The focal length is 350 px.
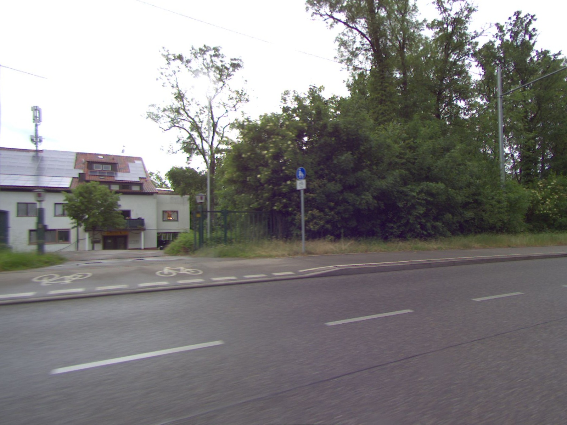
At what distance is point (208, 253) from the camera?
1191 centimetres

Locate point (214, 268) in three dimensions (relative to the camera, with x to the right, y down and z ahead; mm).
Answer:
(-1642, 1294, 8532)

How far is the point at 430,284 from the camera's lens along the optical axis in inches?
277

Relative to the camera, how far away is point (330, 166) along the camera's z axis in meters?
15.1

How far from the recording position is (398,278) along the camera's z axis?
7.62 meters

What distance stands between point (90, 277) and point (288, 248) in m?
6.11

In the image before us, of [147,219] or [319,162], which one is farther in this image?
[147,219]

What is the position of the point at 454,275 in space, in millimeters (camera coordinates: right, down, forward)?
(4094, 1445, 8091)

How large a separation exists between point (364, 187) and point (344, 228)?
6.29 ft

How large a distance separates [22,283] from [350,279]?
6.35m

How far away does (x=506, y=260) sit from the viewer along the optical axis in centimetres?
1039

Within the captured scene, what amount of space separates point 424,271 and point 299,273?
3.18 meters

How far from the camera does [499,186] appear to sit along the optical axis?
19902 millimetres

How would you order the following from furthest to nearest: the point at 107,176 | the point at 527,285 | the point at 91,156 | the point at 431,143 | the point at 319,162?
the point at 91,156, the point at 107,176, the point at 431,143, the point at 319,162, the point at 527,285

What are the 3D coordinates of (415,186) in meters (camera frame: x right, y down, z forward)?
(6.23, -1.17, 16.05)

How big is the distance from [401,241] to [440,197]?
398cm

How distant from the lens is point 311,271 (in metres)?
7.97

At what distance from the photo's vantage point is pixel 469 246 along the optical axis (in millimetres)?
14357

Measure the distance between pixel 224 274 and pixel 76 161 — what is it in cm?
5343

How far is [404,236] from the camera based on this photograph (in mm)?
16490

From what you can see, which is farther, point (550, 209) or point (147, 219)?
point (147, 219)

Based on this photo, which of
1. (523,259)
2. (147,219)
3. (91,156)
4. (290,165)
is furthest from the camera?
(91,156)

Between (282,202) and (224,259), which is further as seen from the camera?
(282,202)
